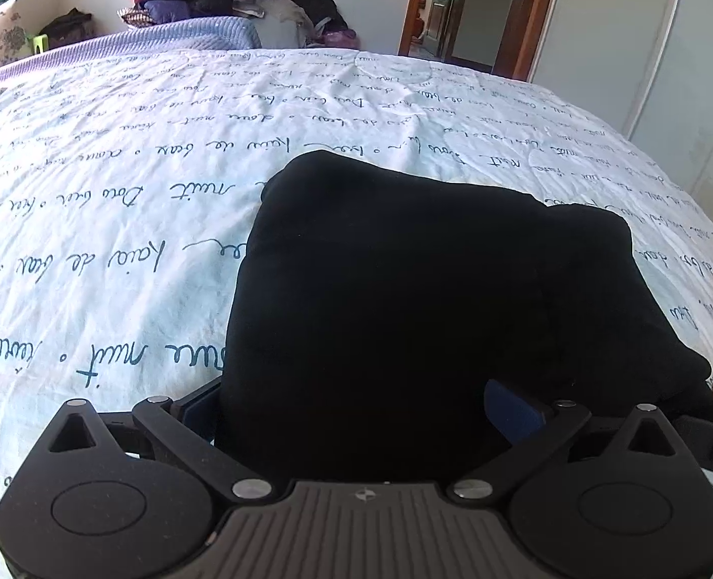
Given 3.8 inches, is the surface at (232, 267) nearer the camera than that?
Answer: No.
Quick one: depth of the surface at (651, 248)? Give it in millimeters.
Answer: 273 millimeters.
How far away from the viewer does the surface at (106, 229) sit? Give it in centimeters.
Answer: 19.8 centimeters.
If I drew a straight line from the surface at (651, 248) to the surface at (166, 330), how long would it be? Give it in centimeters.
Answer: 38.8 centimeters.
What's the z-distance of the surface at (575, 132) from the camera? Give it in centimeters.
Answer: 47.6 centimeters.
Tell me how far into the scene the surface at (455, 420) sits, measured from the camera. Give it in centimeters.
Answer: 13.7 centimeters.
